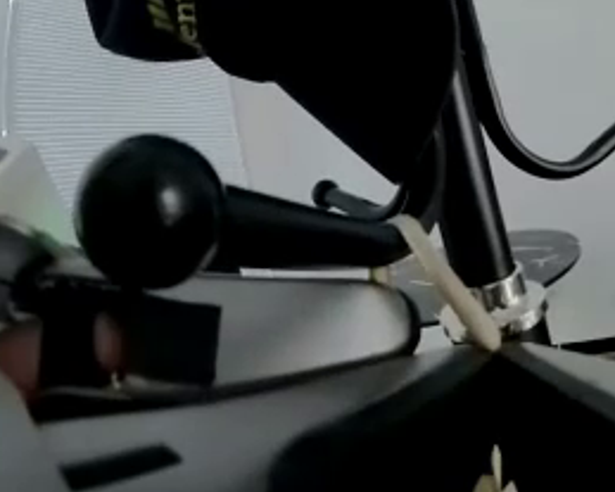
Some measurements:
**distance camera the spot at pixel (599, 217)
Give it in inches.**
44.0 inches.

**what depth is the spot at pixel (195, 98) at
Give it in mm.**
1839 millimetres.

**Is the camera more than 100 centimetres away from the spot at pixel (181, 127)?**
Yep.

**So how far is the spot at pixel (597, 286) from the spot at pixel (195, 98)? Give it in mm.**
2093 millimetres.

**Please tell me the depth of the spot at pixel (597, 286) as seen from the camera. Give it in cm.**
119.3 centimetres.

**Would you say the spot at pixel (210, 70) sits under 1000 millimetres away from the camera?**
Nope.

